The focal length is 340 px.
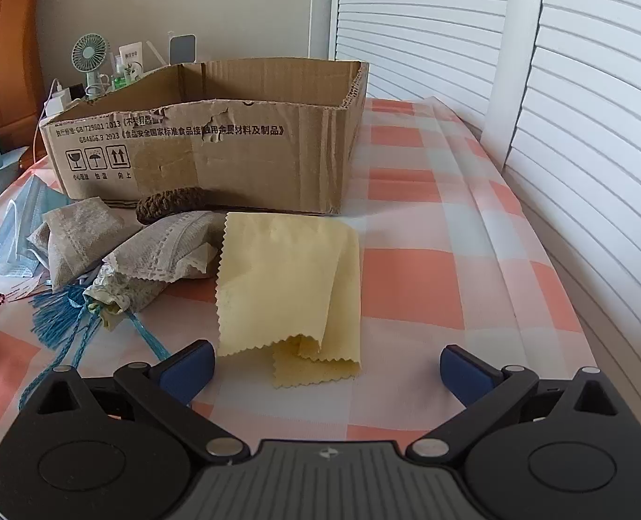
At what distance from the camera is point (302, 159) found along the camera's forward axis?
0.674 ft

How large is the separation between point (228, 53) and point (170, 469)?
109.7 cm

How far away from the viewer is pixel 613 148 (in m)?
0.211

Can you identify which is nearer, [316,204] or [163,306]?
[163,306]

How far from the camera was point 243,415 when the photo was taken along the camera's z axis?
0.416 feet

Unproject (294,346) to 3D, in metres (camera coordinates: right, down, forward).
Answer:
(-0.012, 0.038, 0.151)

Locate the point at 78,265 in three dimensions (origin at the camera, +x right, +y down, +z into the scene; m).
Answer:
(-0.132, 0.003, 0.157)

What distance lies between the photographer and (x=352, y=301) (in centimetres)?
16.2

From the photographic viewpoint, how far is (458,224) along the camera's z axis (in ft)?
0.749

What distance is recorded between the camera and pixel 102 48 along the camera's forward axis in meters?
0.612

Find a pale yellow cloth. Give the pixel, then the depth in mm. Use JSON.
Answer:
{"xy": [289, 291], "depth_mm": 154}

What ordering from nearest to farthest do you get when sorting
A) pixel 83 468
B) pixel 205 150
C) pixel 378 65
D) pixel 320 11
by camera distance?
pixel 83 468
pixel 205 150
pixel 378 65
pixel 320 11

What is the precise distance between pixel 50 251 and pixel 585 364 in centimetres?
30.7

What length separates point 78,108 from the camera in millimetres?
242

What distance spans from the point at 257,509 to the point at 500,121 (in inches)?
16.72

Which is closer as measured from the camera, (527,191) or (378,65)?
(527,191)

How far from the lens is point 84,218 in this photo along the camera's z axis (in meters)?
0.177

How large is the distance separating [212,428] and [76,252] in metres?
0.154
